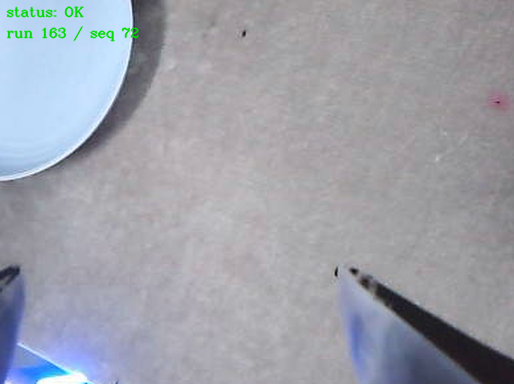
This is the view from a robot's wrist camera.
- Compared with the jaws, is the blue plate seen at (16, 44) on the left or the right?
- Left, no doubt.
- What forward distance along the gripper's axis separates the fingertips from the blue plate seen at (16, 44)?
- 13.4 inches forward.
